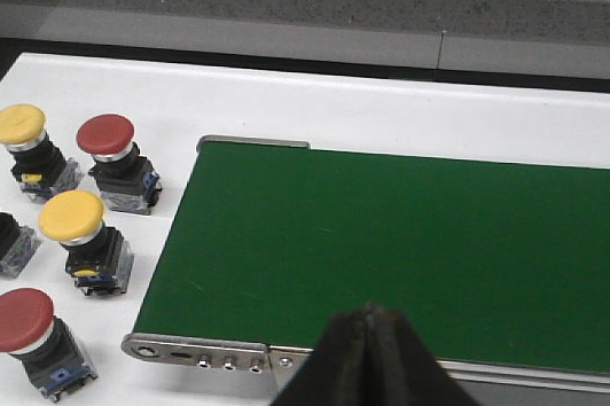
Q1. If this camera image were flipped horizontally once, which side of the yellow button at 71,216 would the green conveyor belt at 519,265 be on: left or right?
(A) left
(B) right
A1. A

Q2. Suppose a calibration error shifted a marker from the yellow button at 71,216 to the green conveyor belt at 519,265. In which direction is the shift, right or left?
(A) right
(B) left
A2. A

